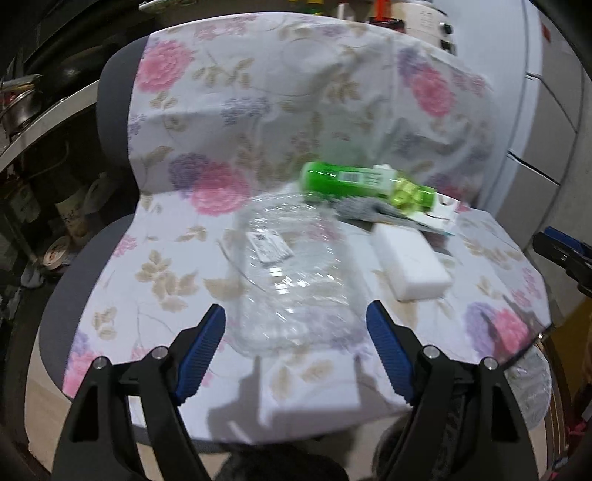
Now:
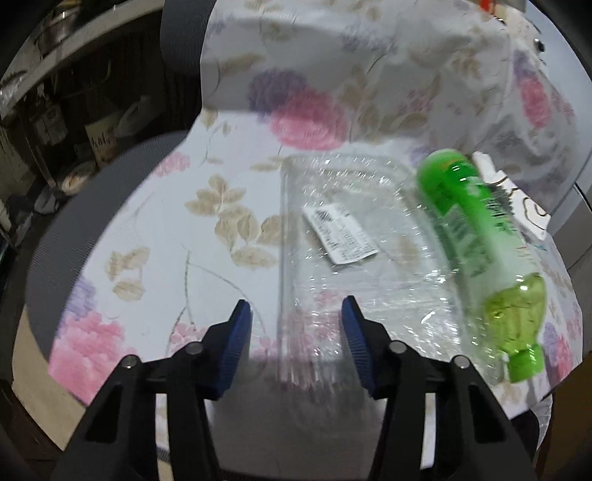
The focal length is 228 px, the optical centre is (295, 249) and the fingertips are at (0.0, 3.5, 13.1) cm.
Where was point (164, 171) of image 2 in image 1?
[120, 252]
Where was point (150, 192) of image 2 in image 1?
[113, 270]
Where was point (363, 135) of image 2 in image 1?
[264, 188]
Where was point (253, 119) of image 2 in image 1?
[178, 196]
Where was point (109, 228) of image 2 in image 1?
[91, 297]
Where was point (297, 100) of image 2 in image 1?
[205, 174]
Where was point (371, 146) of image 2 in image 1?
[274, 194]
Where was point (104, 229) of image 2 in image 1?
[88, 298]
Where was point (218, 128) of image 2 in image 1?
[154, 209]
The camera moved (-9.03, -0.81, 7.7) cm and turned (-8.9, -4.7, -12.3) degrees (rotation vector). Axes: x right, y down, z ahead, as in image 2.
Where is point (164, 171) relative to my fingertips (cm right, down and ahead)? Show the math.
Same point in image 1: (120, 252)
Lens distortion: too large to triangulate
Depth ≈ 20.5 cm
Right of the camera ≈ -14.0 cm
Down from the camera ≈ -8.4 cm
Offset = (right, down, depth) - fingertips = (-14.0, -8.4, 20.5) - (0.0, 3.5, 13.1) = (-14.0, -11.9, 7.4) cm
Would closing now pinch that exact spot? no
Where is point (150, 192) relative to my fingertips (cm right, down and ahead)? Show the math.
Same point in image 1: (113, 270)
Lens distortion: too large to triangulate
Depth ≈ 18.2 cm
Right of the camera ≈ -13.9 cm
Down from the camera ≈ -5.5 cm
Offset = (right, down, depth) - fingertips = (-13.9, -5.5, 18.2) - (0.0, 3.5, 13.1) = (-13.9, -9.0, 5.1) cm
Would closing now pinch that exact spot? no
